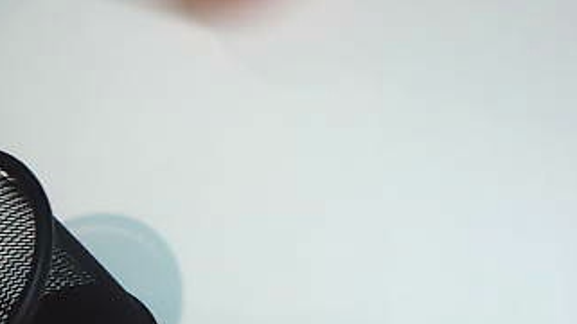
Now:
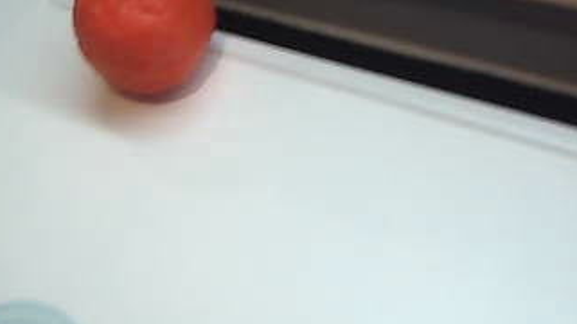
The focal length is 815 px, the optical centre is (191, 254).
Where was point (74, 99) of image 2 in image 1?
out of view
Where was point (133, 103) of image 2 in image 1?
out of view
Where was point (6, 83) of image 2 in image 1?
out of view
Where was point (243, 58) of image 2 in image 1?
out of view
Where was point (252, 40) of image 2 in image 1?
out of view
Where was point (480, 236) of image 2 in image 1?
out of view
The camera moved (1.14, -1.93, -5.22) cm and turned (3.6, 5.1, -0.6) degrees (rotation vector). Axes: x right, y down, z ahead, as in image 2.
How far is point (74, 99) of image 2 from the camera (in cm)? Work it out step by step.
Same point in image 1: out of view, so can't triangulate
Estimated depth: about 47.5 cm
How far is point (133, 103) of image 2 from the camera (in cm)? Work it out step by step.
Same point in image 1: out of view, so can't triangulate
Estimated depth: about 45.9 cm
